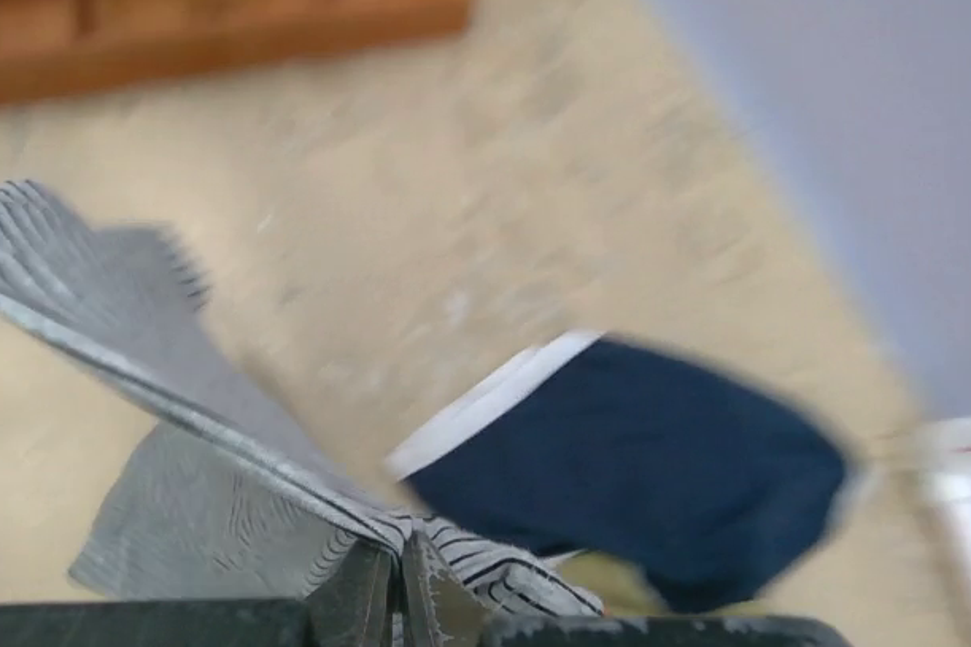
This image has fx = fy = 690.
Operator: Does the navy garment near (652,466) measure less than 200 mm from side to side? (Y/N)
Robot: Y.
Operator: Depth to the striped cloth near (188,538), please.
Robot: 400 mm.
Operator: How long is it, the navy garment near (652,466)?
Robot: 208 mm.
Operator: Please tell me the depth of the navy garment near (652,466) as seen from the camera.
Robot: 431 mm.
